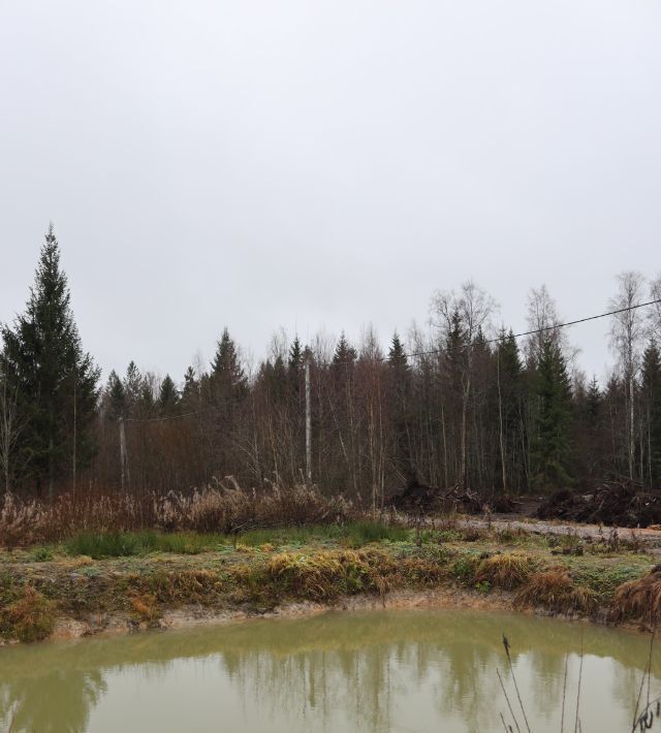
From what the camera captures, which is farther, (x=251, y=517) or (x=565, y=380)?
(x=565, y=380)

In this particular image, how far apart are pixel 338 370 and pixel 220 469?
7.77m

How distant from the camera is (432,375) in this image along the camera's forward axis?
39750 millimetres

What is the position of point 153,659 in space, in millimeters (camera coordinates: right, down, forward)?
(-1896, 3133, 7098)

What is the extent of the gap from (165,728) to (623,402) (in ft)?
137

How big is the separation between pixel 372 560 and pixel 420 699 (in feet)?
13.5

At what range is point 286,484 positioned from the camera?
52.1ft

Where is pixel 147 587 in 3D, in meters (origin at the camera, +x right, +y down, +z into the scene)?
(-2.38, 2.88, 8.62)

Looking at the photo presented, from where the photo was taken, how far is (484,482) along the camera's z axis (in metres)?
37.4

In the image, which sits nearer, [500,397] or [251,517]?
[251,517]

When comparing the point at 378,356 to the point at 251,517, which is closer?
the point at 251,517

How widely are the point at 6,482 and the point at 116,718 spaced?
15615mm

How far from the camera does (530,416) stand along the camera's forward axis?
130 feet

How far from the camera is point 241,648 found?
748 centimetres

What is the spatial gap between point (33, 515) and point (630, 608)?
9.75 m

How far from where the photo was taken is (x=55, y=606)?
26.1ft

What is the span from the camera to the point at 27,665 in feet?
22.3

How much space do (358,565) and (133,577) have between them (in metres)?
3.14

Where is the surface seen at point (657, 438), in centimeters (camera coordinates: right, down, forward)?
(1702, 374, 3453)

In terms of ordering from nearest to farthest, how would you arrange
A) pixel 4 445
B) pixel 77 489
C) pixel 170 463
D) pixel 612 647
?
pixel 612 647 < pixel 77 489 < pixel 4 445 < pixel 170 463

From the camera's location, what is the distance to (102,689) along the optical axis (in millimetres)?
6148

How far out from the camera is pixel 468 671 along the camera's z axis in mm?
6562

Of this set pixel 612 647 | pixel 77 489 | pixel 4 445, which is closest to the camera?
pixel 612 647
